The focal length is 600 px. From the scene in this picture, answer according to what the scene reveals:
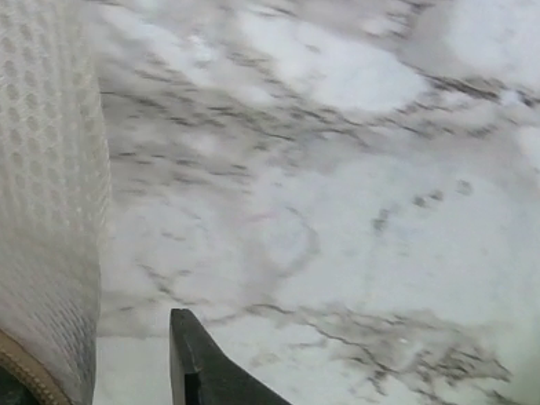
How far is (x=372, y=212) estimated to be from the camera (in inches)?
9.68

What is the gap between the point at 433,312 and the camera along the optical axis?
26.9cm

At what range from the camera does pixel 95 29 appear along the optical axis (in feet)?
0.627

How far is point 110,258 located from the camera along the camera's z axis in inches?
8.42

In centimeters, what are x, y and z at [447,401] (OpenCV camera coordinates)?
(8.0, 9.2, 28.8)

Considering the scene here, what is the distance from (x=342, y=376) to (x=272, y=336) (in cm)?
4.0

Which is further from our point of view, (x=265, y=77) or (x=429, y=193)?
(x=429, y=193)

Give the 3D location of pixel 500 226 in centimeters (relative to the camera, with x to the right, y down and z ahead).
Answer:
(9.3, 1.1, 26.8)

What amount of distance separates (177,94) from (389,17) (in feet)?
0.261

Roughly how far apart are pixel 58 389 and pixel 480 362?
0.234 metres

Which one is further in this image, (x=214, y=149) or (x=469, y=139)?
(x=469, y=139)

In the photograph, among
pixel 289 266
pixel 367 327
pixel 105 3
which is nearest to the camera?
pixel 105 3

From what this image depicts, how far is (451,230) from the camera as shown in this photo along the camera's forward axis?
0.854ft

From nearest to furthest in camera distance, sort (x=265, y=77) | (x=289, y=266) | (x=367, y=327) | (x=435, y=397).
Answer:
(x=265, y=77) < (x=289, y=266) < (x=367, y=327) < (x=435, y=397)

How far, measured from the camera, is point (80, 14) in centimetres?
18.8

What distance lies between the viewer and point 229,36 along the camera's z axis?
20.7 centimetres

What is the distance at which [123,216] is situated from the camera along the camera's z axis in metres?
0.212

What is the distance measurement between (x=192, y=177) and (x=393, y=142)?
7.8cm

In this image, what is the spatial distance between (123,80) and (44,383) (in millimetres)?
130

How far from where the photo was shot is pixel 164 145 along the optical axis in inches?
8.25

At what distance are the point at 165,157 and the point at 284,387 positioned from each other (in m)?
0.114

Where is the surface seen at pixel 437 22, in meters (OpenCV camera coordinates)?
(0.058, -0.063, 0.232)
